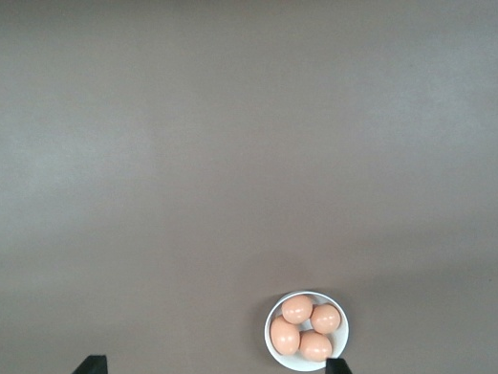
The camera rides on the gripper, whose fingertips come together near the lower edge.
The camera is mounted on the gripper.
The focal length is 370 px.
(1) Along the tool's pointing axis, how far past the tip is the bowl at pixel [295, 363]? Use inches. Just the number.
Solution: 13.7
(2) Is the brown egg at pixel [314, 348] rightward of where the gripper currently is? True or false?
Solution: True.
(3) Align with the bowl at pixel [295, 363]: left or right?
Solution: right
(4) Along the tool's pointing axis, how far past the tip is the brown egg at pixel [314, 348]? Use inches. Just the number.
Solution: 13.2
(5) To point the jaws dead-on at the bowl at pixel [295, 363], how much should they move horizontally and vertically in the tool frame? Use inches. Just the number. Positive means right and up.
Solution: 3.5, -6.7
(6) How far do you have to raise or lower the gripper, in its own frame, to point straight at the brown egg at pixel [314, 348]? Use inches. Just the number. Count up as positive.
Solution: -5.7
